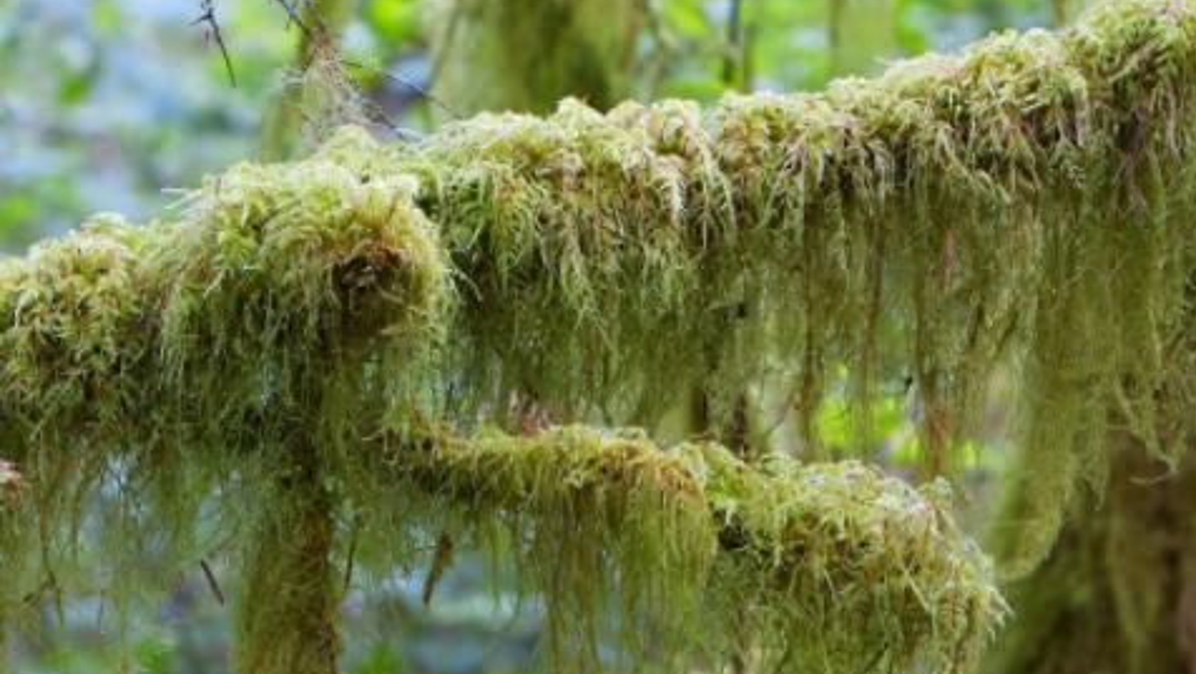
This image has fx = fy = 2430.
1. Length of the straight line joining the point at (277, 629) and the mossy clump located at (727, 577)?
0.27 m.
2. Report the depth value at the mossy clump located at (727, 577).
1.46 m.
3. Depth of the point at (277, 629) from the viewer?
1.47 m.
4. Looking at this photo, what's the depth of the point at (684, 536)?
1.43 m.
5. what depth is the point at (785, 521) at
1.44 m.
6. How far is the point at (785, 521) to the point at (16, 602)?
0.47 m.
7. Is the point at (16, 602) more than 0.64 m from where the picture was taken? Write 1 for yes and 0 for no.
1
